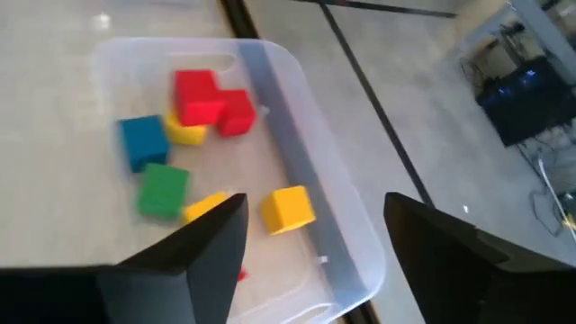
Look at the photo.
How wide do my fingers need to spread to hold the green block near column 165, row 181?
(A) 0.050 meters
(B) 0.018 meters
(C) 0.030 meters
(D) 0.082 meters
C
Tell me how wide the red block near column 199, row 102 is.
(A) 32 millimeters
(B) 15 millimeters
A
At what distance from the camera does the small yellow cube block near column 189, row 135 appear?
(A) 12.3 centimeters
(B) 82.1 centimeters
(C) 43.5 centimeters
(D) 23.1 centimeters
D
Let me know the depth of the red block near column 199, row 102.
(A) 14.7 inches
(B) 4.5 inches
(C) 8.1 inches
C
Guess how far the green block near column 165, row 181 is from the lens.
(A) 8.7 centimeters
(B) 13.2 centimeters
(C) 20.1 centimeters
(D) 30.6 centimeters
C
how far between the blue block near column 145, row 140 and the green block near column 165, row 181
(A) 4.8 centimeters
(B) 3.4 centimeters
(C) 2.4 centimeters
B
